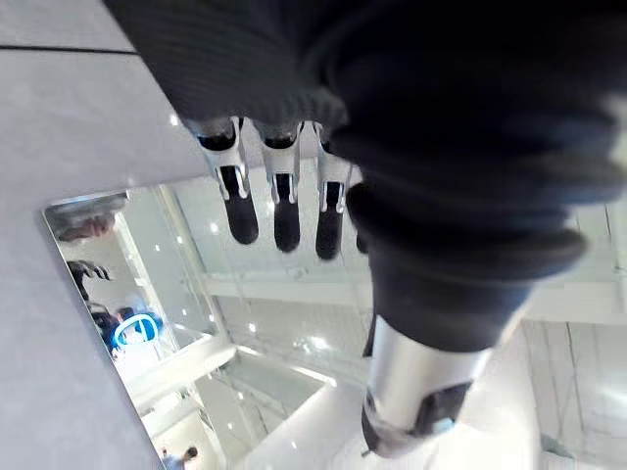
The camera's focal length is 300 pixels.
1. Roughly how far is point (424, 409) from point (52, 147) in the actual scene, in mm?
497
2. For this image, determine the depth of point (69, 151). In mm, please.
383
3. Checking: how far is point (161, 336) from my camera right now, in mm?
438
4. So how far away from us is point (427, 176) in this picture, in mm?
61
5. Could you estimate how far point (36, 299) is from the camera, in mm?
350
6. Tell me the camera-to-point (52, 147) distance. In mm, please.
372
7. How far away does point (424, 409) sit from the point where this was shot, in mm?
121
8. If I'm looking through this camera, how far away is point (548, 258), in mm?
58
